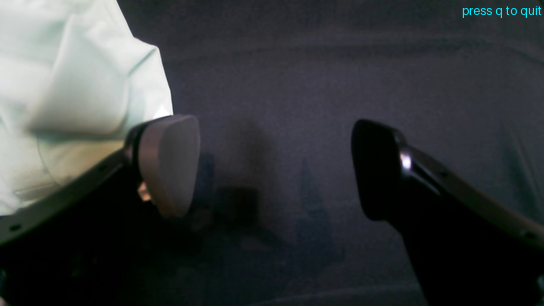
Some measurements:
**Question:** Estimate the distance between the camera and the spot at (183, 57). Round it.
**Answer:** 18 cm

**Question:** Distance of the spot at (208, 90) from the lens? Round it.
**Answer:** 19 cm

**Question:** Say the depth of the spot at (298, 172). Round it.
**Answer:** 21 cm

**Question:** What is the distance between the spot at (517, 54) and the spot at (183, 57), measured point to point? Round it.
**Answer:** 33 cm

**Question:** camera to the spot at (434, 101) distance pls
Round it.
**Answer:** 22 cm

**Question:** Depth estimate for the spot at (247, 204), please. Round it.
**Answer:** 20 cm

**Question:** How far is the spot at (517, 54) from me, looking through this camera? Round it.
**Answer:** 24 cm

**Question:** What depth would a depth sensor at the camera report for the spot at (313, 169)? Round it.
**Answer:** 21 cm

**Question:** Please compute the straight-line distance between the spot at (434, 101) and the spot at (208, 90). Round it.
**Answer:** 21 cm

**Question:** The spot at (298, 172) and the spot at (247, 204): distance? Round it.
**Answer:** 5 cm

